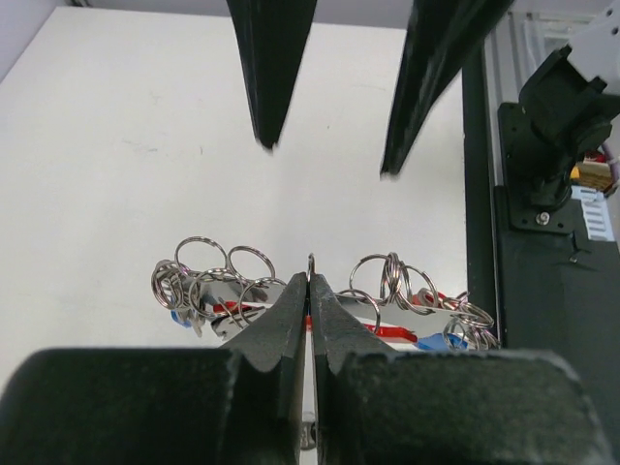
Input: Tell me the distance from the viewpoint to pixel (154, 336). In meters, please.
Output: 0.399
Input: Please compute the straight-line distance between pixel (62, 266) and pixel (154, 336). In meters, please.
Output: 0.149
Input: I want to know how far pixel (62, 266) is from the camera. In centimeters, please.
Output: 44.0
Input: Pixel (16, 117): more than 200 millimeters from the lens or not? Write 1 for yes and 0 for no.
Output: 1
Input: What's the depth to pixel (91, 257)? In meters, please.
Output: 0.445
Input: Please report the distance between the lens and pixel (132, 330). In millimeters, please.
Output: 403
